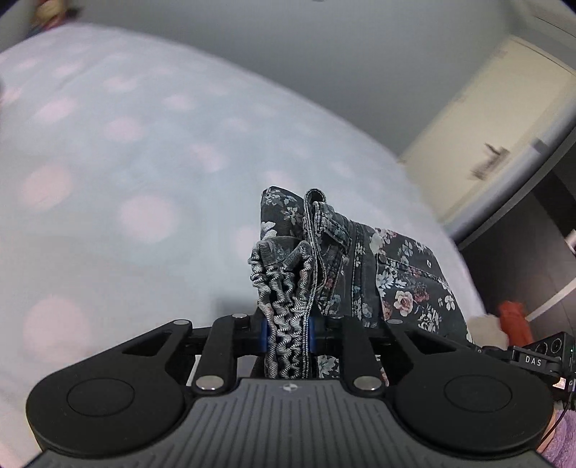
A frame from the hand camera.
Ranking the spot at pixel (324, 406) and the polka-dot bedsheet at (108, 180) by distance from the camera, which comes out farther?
That would be the polka-dot bedsheet at (108, 180).
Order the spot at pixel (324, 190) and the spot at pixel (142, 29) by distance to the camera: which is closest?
It looks like the spot at pixel (324, 190) is nearer.
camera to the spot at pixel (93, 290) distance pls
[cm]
Around 19.9 cm.
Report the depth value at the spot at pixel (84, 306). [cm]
Approximately 18.5 cm.
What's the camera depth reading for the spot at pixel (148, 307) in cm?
Maybe 22.6 cm.
